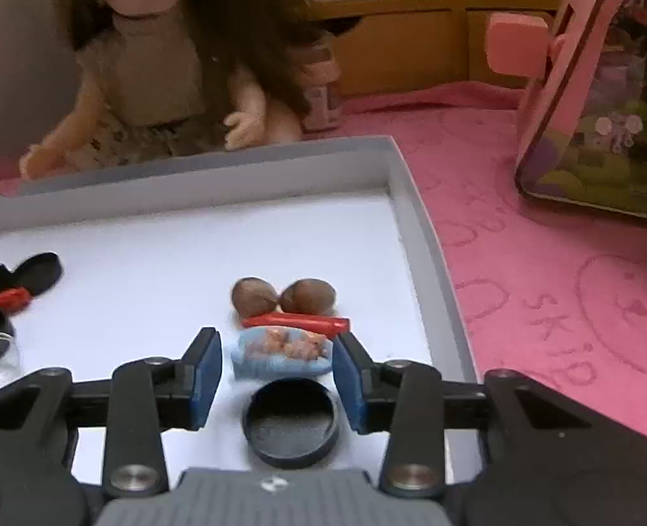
**Compare the depth of the blue hair clip at pixel (279,360) and the spot at pixel (335,279). Which is farther?**
the spot at pixel (335,279)

**Compare the depth of the spot at pixel (523,424) and the spot at pixel (279,243). Which is farther?**
the spot at pixel (279,243)

**Compare the depth of the spot at pixel (477,180) and the spot at pixel (408,426). Which is farther?**
the spot at pixel (477,180)

**Compare the depth of the spot at pixel (408,213) and the spot at pixel (506,335). Which is farther?**
the spot at pixel (408,213)

